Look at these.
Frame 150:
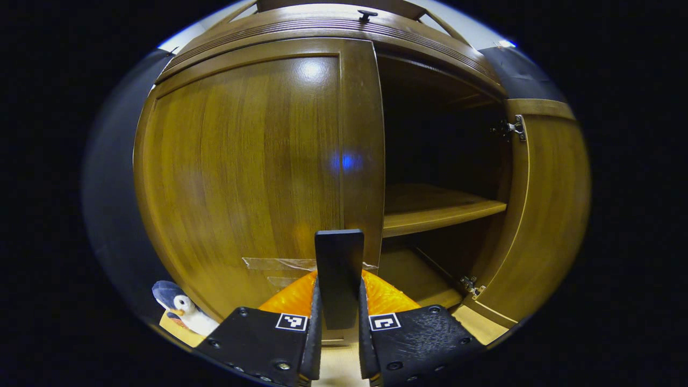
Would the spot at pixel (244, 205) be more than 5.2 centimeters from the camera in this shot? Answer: yes
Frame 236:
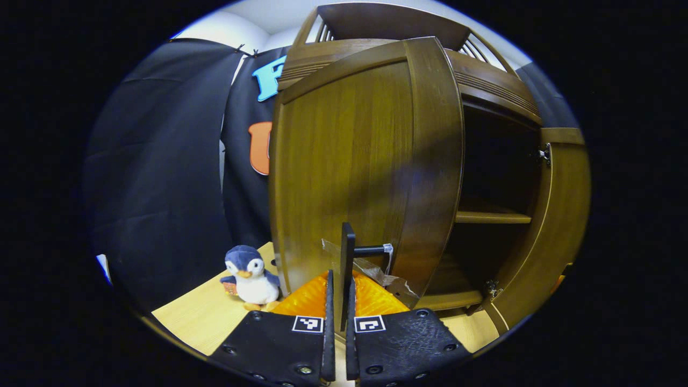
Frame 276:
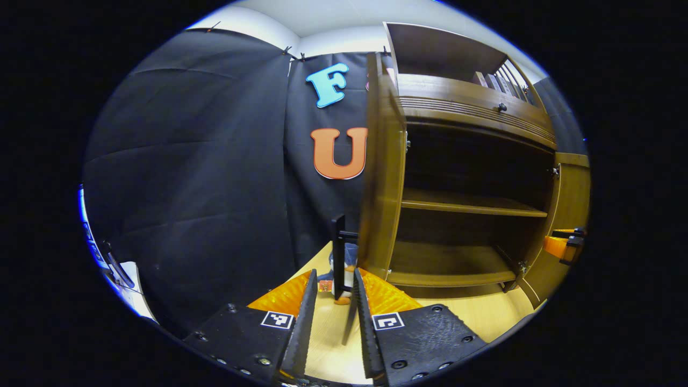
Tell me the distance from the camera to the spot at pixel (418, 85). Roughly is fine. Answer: 29 centimeters
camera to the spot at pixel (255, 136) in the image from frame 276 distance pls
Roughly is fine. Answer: 64 centimeters
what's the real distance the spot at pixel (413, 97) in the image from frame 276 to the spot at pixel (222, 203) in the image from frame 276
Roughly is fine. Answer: 75 centimeters
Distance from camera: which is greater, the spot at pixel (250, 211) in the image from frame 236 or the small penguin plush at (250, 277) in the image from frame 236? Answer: the spot at pixel (250, 211) in the image from frame 236
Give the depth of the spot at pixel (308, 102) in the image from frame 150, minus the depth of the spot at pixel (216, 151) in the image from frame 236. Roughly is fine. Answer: -53 centimeters
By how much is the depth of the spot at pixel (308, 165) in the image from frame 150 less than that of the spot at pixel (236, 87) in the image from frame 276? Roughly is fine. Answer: 36 centimeters
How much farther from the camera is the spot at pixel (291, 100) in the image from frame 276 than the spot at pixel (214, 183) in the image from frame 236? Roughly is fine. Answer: 13 centimeters
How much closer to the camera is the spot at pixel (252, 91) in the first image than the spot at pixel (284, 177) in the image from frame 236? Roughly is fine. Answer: 16 centimeters
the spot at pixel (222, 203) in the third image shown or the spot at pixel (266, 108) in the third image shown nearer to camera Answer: the spot at pixel (222, 203) in the third image shown
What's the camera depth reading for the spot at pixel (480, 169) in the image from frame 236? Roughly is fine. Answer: 39 centimeters
